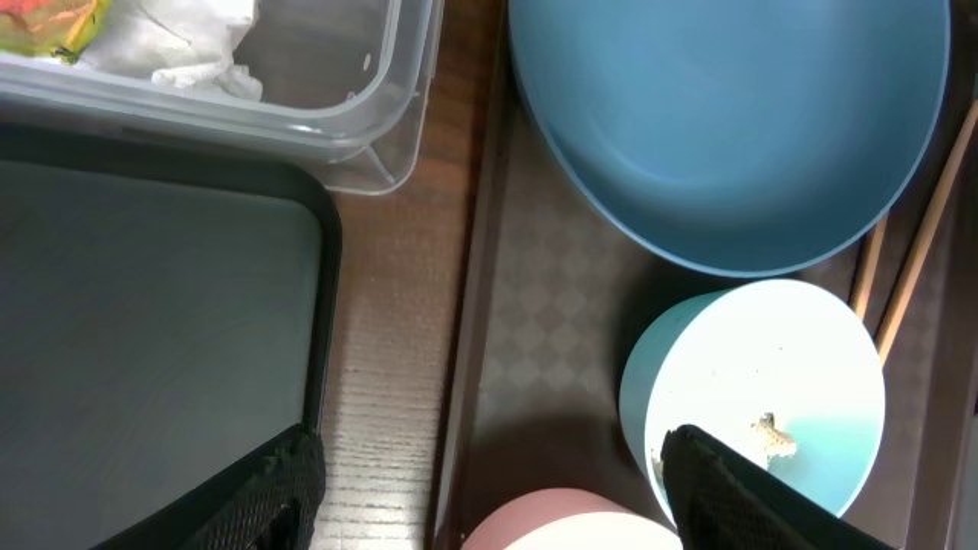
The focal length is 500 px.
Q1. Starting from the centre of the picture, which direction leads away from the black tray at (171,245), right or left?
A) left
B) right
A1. B)

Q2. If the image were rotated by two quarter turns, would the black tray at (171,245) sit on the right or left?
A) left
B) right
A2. B)

